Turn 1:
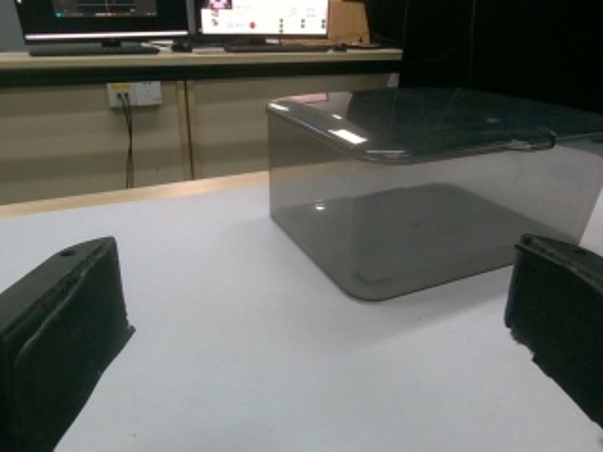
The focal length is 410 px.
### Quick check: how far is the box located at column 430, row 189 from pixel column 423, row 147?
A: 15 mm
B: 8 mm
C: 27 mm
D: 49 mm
C

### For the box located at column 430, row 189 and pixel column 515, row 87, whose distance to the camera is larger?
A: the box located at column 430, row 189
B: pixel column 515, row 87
B

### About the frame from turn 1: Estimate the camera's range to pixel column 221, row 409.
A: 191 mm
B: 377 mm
A

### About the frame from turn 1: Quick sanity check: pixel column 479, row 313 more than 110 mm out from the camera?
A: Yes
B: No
A

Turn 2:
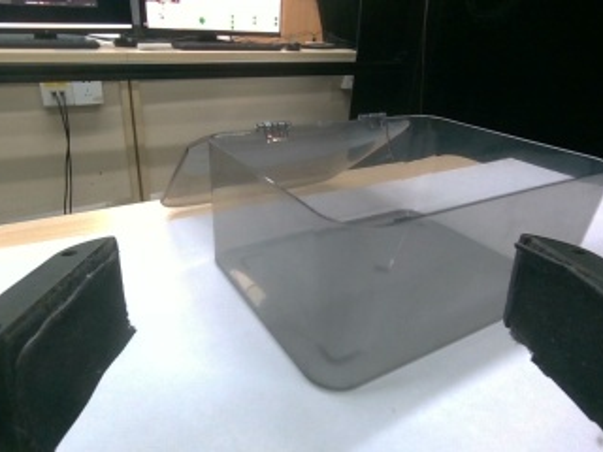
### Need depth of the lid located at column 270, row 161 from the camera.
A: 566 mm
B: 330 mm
B

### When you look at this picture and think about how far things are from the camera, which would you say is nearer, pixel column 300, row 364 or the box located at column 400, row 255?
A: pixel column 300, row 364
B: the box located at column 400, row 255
B

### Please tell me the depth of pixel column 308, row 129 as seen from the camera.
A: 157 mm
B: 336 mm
B

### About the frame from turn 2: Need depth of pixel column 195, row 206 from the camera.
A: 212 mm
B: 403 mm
B

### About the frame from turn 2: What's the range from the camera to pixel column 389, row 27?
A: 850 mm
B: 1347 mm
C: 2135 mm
B

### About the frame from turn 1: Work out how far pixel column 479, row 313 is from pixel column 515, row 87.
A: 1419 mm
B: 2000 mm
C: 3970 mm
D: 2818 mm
A

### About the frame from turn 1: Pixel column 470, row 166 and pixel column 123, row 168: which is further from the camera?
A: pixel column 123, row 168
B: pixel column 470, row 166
A

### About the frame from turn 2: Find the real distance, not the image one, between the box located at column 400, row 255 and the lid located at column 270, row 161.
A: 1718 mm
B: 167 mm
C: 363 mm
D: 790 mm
B

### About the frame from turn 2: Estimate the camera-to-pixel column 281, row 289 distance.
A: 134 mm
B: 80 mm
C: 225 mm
C

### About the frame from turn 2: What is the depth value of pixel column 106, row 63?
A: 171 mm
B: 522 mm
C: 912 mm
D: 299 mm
C

